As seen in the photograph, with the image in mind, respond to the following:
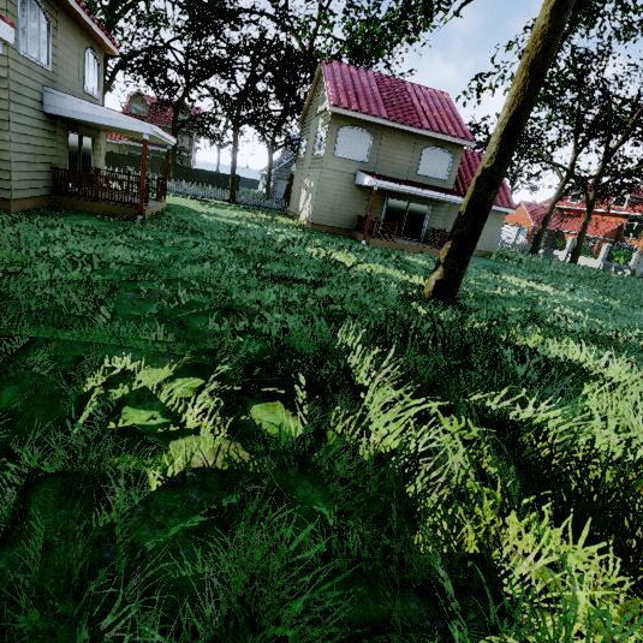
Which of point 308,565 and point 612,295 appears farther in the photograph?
point 612,295

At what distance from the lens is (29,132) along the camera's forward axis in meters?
10.5

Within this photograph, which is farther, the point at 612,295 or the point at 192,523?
the point at 612,295

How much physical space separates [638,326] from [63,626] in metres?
14.5

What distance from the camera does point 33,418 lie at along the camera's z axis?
3077mm

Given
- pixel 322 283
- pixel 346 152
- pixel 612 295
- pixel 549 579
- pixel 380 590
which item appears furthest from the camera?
pixel 346 152

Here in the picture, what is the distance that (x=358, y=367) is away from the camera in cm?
480

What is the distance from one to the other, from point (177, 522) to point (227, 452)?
1.89 feet

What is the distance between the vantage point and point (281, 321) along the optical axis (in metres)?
6.32

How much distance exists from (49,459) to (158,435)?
73 cm

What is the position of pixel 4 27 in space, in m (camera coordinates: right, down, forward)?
(-3.17, -2.94, 3.59)

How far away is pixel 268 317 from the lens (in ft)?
20.4

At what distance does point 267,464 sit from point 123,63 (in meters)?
34.5

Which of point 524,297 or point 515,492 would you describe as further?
point 524,297

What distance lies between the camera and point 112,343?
4.47 meters

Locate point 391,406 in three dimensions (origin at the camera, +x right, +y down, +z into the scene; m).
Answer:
(0.78, 0.94, 4.40)

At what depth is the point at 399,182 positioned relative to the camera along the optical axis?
62.6 ft

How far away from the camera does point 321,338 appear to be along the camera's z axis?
5.58 m

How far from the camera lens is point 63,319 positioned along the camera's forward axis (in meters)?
4.57

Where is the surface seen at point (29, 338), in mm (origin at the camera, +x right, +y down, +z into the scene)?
(-3217, 172, 4188)

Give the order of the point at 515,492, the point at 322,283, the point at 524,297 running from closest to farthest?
the point at 515,492 < the point at 322,283 < the point at 524,297

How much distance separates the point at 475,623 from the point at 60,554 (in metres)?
2.30

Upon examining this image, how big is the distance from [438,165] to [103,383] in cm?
2222
